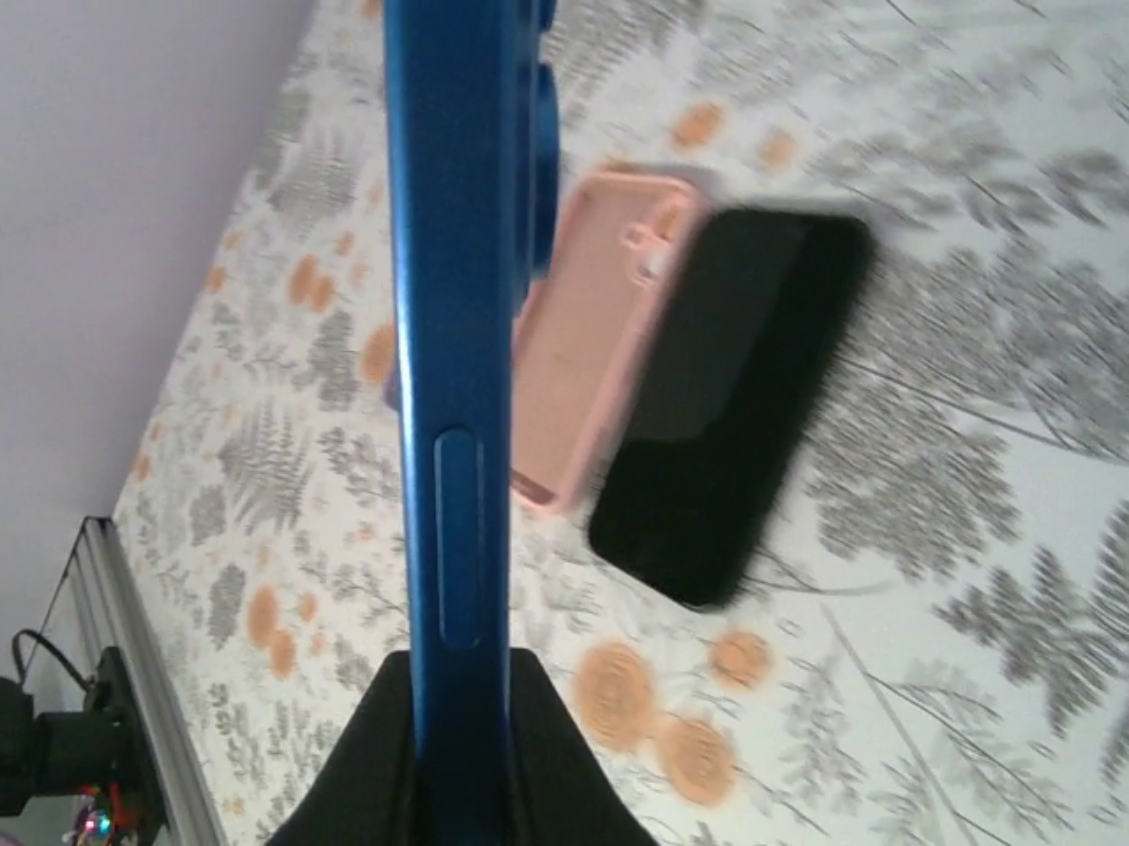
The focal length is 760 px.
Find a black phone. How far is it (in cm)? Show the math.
Location: (773, 268)
Opposite edges: (644, 582), (794, 213)
Apparent size = sqrt((794 - 644)**2 + (582 - 213)**2) = 398 px
Actual size ~ 14.6 cm
Depth = focal length * actual size / apparent size = 760 * 14.6 / 398 = 27.9 cm
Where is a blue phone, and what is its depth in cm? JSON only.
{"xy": [471, 92], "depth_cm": 4.3}
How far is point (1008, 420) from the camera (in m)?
0.216
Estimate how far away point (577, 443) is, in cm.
33.2
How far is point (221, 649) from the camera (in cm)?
54.6
